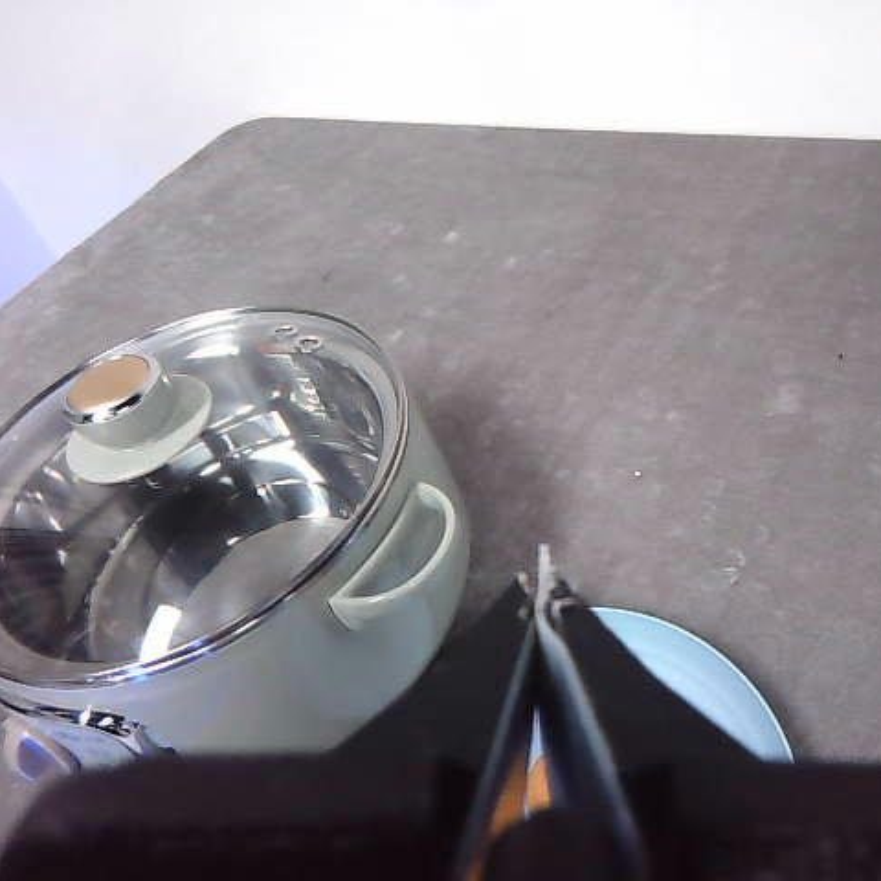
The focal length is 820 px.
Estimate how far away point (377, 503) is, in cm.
37.6
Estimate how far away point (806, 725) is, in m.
0.398
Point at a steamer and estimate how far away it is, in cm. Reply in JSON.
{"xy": [379, 615], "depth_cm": 37.6}
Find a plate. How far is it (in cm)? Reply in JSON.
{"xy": [709, 687], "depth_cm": 40.7}
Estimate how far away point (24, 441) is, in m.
0.443
